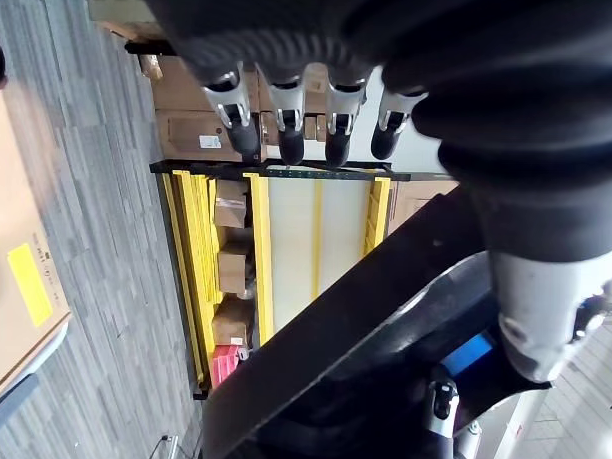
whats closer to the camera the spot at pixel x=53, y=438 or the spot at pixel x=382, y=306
the spot at pixel x=382, y=306

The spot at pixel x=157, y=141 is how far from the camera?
182.4 centimetres

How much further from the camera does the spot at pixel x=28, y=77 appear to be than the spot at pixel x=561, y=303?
95.2 centimetres

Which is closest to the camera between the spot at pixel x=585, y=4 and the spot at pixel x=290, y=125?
the spot at pixel x=585, y=4

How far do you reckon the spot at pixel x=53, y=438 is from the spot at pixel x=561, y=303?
163.5 centimetres

